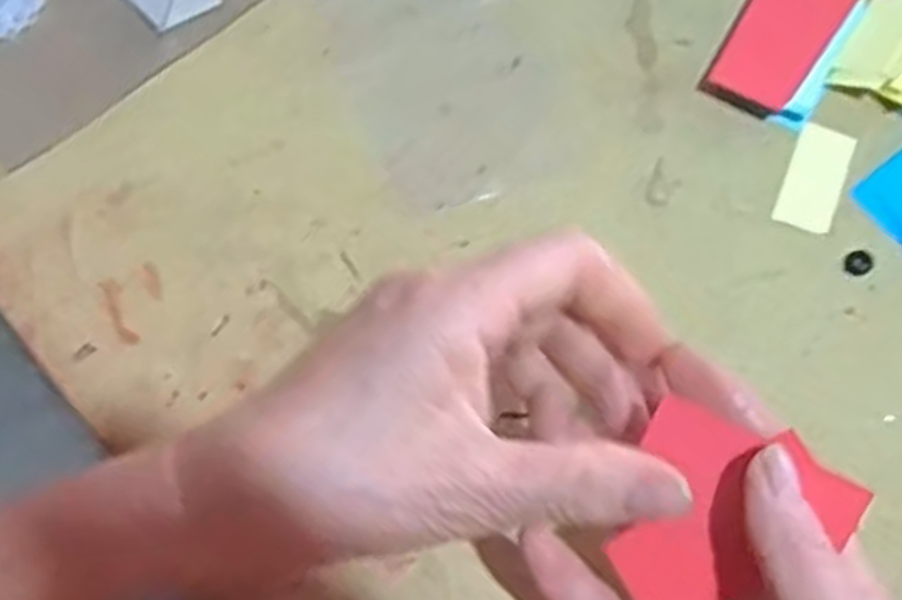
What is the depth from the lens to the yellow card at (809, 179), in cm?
39.0
